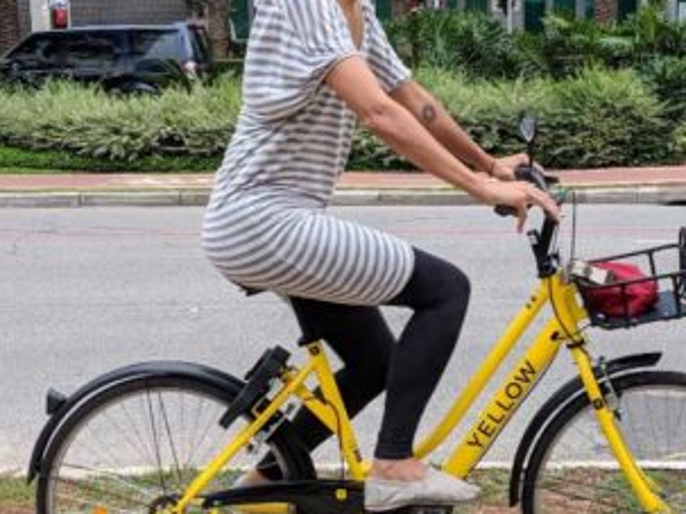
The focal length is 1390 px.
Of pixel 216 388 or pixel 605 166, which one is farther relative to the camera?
pixel 605 166

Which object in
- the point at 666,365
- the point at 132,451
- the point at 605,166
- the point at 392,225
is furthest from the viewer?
the point at 605,166

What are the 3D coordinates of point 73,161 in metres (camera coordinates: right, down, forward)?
(-3.39, -1.20, 17.89)

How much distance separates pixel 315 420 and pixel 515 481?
57cm

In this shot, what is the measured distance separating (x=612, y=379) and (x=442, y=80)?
1475 centimetres

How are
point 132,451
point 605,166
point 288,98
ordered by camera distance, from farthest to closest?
point 605,166, point 132,451, point 288,98

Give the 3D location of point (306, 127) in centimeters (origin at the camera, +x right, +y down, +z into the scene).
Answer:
(-9, -33, 354)

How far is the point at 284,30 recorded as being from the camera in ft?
11.3

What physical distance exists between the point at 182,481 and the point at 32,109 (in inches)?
601

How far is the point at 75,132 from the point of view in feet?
59.1

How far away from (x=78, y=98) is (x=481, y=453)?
15.7m

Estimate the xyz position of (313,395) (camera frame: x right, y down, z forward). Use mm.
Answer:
(-77, 367, 3717)

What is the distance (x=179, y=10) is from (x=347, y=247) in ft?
148

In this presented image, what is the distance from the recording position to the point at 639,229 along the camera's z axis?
12848 mm

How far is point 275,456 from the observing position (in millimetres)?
3784

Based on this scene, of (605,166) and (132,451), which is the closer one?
(132,451)

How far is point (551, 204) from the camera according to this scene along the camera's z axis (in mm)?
3408

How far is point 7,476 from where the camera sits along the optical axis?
17.5ft

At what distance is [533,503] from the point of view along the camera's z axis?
373cm

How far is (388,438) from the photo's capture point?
3621mm

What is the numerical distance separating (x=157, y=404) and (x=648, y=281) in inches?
53.7

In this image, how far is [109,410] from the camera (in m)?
3.80

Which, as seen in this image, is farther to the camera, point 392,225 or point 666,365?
point 392,225
